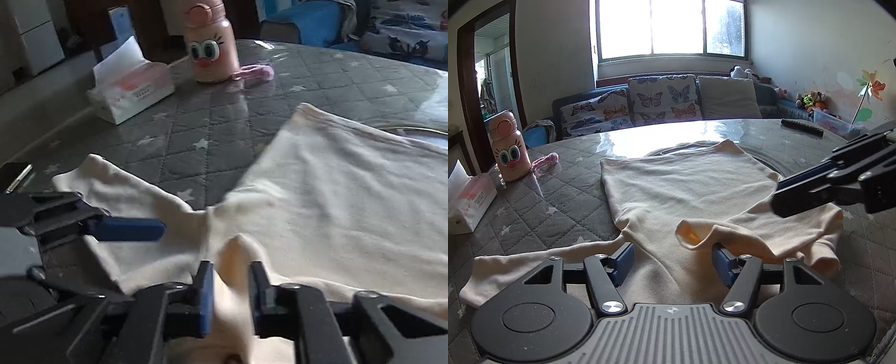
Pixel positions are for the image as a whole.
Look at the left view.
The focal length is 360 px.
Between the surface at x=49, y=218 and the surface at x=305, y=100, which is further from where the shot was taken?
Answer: surface at x=305, y=100
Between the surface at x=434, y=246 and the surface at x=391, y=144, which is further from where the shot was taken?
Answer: surface at x=391, y=144
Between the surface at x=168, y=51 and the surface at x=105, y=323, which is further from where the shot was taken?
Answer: surface at x=168, y=51
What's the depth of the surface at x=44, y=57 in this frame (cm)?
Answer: 402.0
